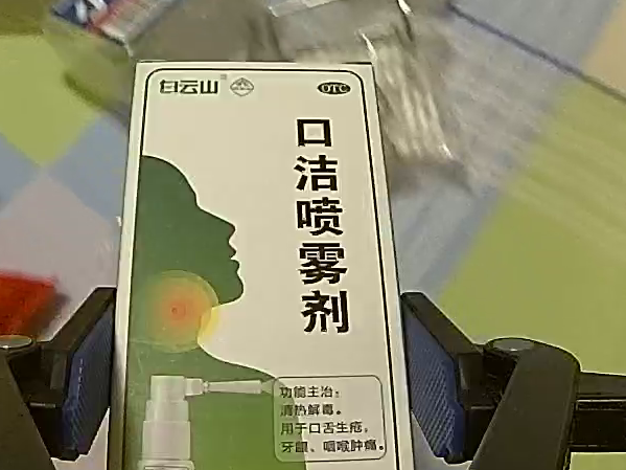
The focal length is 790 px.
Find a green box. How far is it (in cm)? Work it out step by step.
Pixel: (263, 288)
Edges: (117, 295), (399, 295)
Size in pixels = 399 − 117 = 282 px
Actual size ≈ 4.8 cm
Depth = focal length × actual size ÷ size in pixels = 790 × 4.8 ÷ 282 = 13.4 cm
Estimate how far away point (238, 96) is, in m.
0.16
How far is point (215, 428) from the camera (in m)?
0.12
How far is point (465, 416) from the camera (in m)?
0.10
